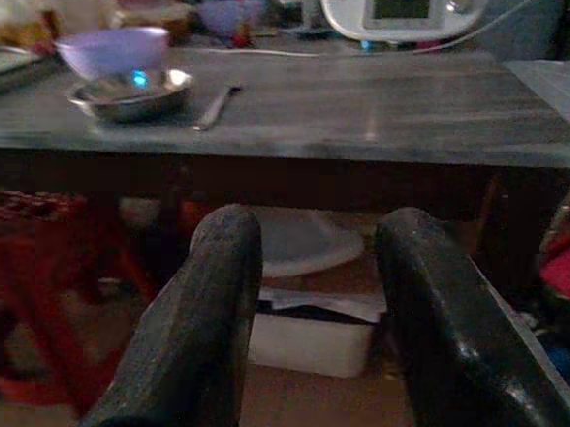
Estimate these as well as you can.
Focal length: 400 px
From the viewpoint of this shot, is the spot at pixel (85,82) under 30 centimetres away? Reply YES or NO.
NO
hey which is further back, the spot at pixel (456,92) or the spot at pixel (409,18)
the spot at pixel (409,18)
depth from camera for the spot at pixel (234,32)
I need it in centimetres. A rough figure will do.
82 centimetres
Out of the spot at pixel (411,90) and the spot at pixel (449,309), which is closer in?
the spot at pixel (449,309)
